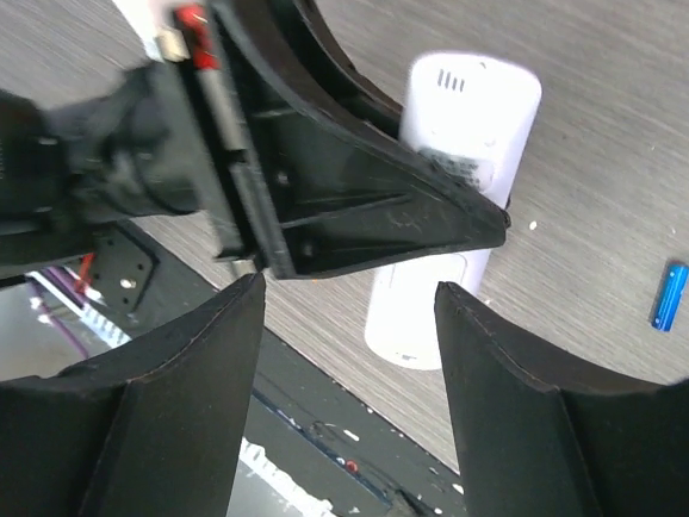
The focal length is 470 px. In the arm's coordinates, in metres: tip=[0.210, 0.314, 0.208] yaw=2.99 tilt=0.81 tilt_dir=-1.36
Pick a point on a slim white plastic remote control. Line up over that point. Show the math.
Slim white plastic remote control: at (470, 111)
Where the gripper would land: (374, 270)
Gap right in the image: about 0.034 m
Gap up in the image: about 0.057 m
Image right, in the arm's axes = (cos(yaw), sin(yaw)) = (cos(2.99), sin(2.99)) = (-0.989, 0.151)
Image up, in the arm's axes = (-sin(yaw), cos(yaw)) = (-0.151, -0.989)
Move = gap right * image right + gap up * image up = 0.034 * (-0.989, 0.151) + 0.057 * (-0.151, -0.989) = (-0.042, -0.051) m
Goal = tip + move = (0.210, 0.314) + (-0.042, -0.051) = (0.168, 0.263) m
Length of the move = sqrt((-0.042)^2 + (-0.051)^2) = 0.066 m
Lined up before moving (within 0.02 m)? 0.066 >= 0.02, so no
